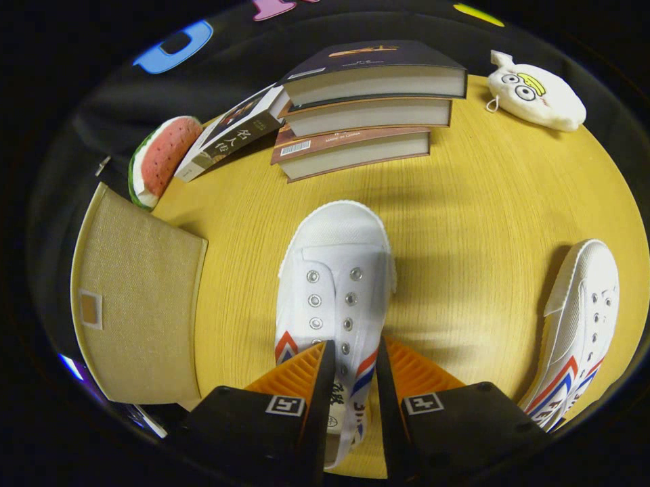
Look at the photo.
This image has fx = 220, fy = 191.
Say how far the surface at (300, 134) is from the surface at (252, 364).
0.294m
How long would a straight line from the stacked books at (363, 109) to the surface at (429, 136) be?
0.076m
